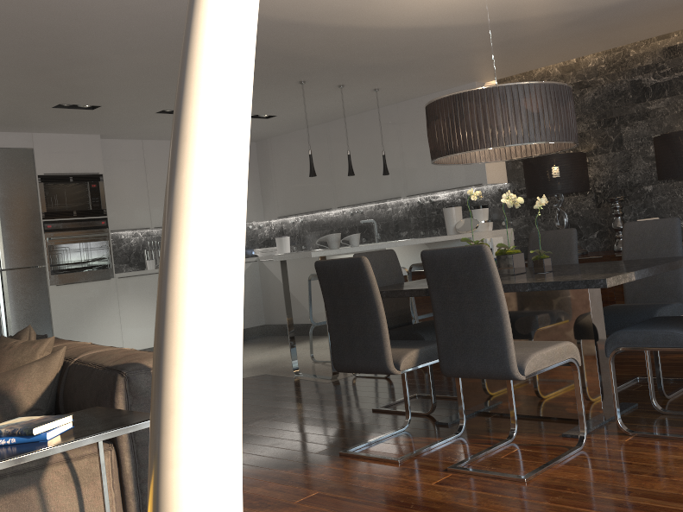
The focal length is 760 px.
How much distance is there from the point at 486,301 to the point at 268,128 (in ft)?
21.2

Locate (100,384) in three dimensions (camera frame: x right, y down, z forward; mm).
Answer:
(-923, 495, 3120)

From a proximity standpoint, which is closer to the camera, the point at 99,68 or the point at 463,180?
the point at 99,68

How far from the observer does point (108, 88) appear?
6.39 m

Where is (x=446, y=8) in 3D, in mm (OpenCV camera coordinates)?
(690, -1634, 4900)

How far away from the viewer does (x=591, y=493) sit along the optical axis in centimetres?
277

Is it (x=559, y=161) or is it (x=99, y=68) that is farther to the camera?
(x=559, y=161)

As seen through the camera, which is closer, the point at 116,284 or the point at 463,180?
the point at 463,180

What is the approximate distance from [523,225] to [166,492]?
7.46 meters

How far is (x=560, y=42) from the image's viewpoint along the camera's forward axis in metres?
6.10

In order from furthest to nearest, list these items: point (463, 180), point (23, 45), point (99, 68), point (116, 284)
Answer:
point (116, 284)
point (463, 180)
point (99, 68)
point (23, 45)

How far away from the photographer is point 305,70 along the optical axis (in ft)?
20.8

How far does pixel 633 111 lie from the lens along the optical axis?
6.57 m

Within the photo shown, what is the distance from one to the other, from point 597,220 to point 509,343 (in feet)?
14.3

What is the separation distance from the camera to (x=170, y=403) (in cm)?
39

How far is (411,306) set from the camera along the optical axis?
6471mm

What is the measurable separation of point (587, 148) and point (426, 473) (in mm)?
4568

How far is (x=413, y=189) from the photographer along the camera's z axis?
26.8 ft

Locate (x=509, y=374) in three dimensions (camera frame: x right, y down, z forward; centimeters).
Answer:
(68, 48, 302)

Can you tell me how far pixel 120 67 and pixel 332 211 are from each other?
4.21 m

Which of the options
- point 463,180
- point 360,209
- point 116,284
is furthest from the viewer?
point 360,209

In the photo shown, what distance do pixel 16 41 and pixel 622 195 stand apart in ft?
16.3

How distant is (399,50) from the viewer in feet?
19.4
